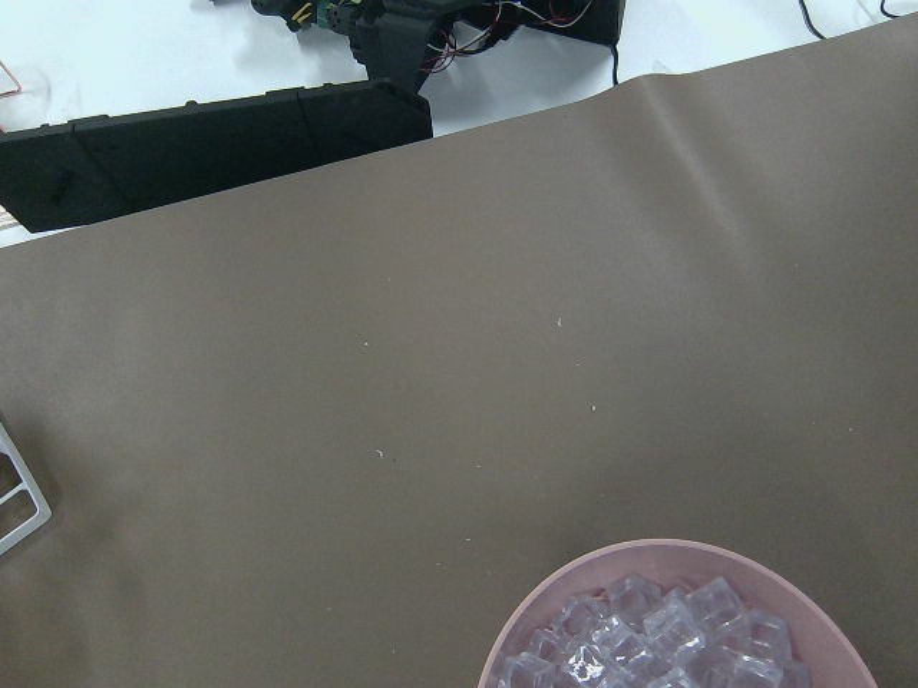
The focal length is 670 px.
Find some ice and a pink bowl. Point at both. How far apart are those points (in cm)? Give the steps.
Ice: at (633, 595), depth ≈ 37.8 cm
Pink bowl: at (670, 562), depth ≈ 36.4 cm
Difference across the image ≈ 2.9 cm
Depth difference = 37.8 − 36.4 = 1.4 cm
Total distance = √(difference across the image² + depth difference²) = √(2.9² + 1.4²) = 3.2 cm
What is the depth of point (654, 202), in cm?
54.7
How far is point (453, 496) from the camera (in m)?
0.455
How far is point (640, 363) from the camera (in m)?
0.490
